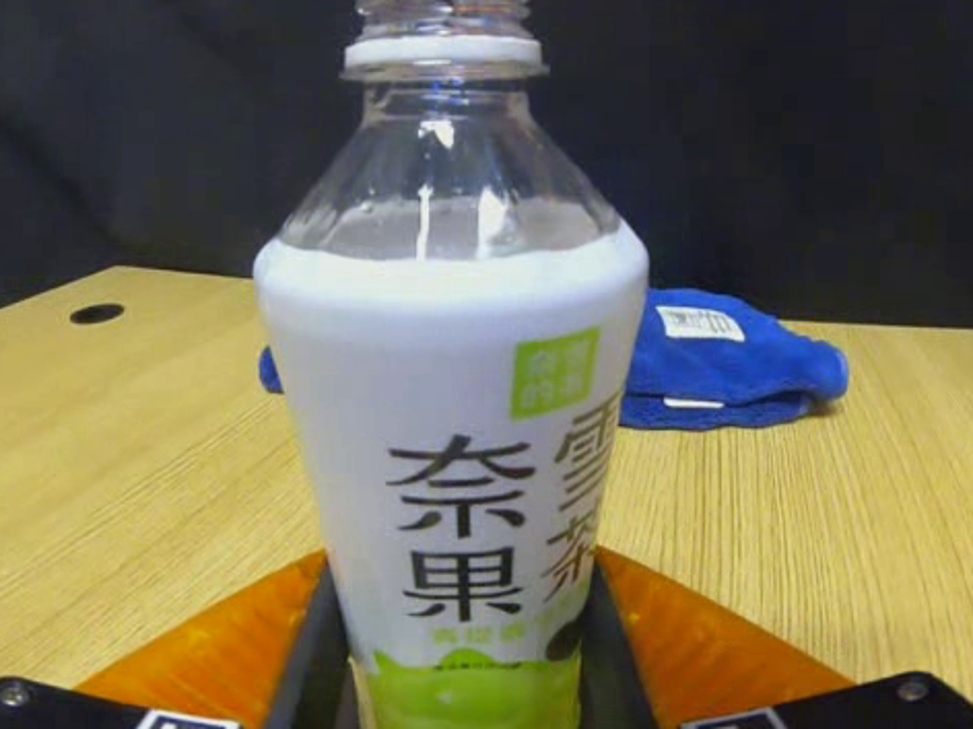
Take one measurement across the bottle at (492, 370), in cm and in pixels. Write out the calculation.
Actual size ≈ 4.9 cm
Edge pixels: (291, 418), (634, 337)
Size in the image = √((634 - 291)² + (418 - 337)²) = 352 px
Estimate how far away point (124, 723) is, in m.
0.06
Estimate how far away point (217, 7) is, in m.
0.45
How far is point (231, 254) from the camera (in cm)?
56.4
